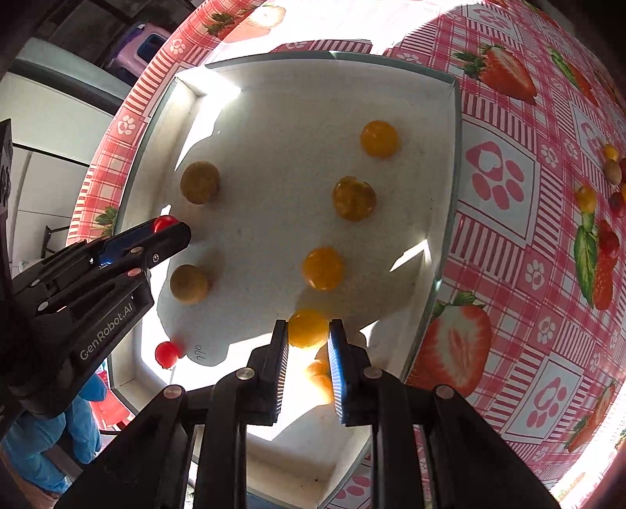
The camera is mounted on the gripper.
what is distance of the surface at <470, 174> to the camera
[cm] Approx. 11.2 cm.
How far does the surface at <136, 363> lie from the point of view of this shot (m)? Approx. 0.175 m.
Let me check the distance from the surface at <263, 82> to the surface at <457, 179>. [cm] Approx. 14.6 cm.
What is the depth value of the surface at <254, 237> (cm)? Approx. 14.2 cm.
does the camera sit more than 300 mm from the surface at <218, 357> No.
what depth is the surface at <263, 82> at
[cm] Approx. 13.6 cm.
